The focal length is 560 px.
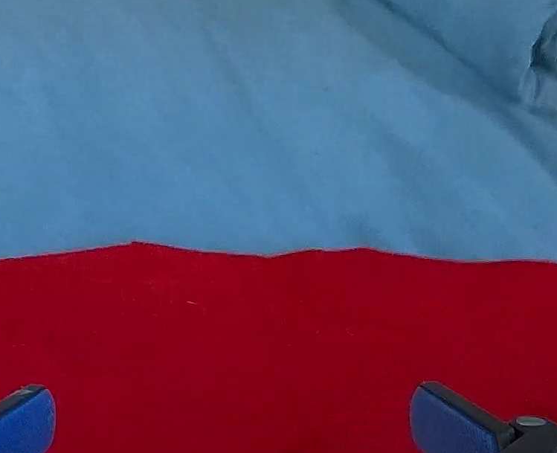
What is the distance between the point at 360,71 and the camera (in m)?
0.479

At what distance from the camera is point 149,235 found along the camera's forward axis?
0.352m

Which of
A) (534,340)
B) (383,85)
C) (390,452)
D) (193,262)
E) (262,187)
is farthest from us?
(383,85)

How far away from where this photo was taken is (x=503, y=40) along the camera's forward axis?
408 millimetres

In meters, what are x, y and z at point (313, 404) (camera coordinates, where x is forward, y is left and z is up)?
(0.268, -0.018, -0.089)

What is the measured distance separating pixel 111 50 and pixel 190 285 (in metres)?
0.324

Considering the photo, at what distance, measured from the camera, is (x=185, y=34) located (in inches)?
21.59

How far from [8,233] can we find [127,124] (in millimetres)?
137

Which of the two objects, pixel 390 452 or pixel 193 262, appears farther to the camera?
pixel 193 262

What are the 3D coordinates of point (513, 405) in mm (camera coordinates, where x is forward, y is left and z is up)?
(263, -126, -92)

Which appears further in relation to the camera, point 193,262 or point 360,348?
point 193,262

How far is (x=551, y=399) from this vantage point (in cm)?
26.4

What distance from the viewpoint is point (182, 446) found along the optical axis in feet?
0.823

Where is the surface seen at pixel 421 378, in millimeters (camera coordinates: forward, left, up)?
(277, -76, -78)

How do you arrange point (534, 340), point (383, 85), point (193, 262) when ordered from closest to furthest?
point (534, 340) → point (193, 262) → point (383, 85)

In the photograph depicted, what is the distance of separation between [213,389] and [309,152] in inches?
7.85

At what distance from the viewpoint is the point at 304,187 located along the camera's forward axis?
0.382 metres

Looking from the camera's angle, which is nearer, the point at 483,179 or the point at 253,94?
the point at 483,179

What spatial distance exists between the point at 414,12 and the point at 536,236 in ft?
0.901

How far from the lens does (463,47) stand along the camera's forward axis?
1.513ft

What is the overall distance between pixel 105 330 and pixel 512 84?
1.202 feet

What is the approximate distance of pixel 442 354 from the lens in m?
0.286

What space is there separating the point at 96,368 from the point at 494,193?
0.288 metres
